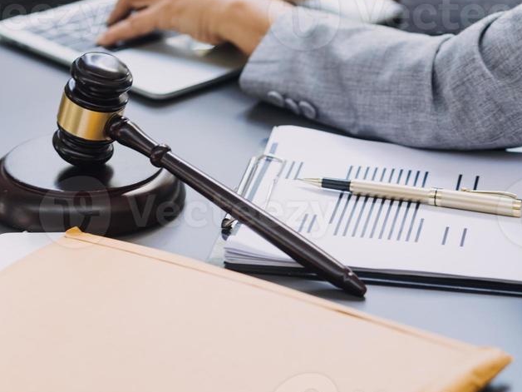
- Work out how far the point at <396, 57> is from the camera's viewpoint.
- 109.4 cm.
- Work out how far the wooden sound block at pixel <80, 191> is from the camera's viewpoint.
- 95.0 cm.
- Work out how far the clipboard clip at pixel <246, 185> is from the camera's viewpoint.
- 99.9 cm.
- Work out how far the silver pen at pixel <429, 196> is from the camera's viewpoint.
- 97.6 cm.
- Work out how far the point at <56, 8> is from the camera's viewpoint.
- 129.9 cm.
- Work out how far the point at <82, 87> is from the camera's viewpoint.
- 95.6 cm.
